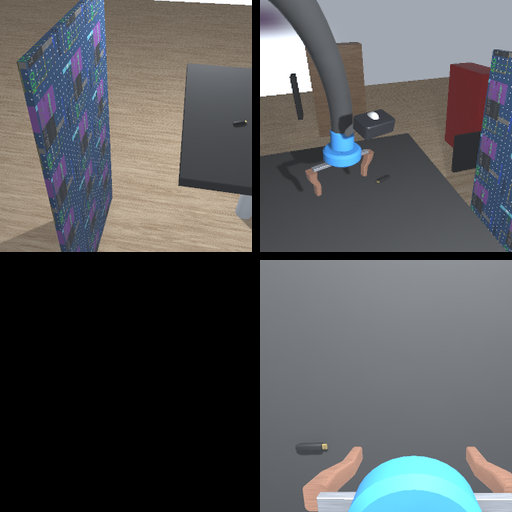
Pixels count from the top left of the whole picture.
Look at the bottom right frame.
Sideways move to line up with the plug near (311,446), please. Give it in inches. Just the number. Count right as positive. -5.7
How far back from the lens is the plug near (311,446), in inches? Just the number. 10.0
